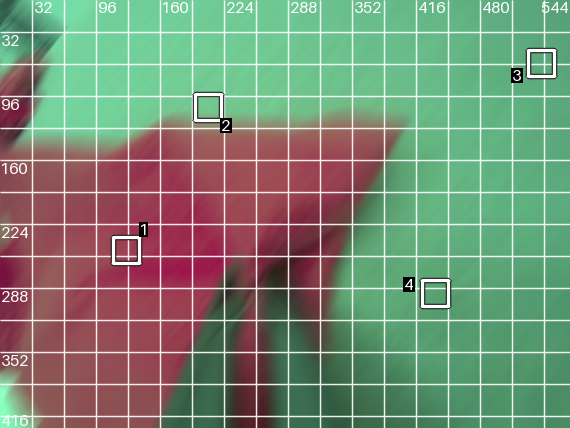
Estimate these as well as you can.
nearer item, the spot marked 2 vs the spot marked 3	the spot marked 3
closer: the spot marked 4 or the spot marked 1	the spot marked 4
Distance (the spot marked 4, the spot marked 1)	107 mm
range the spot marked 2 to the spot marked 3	119 mm
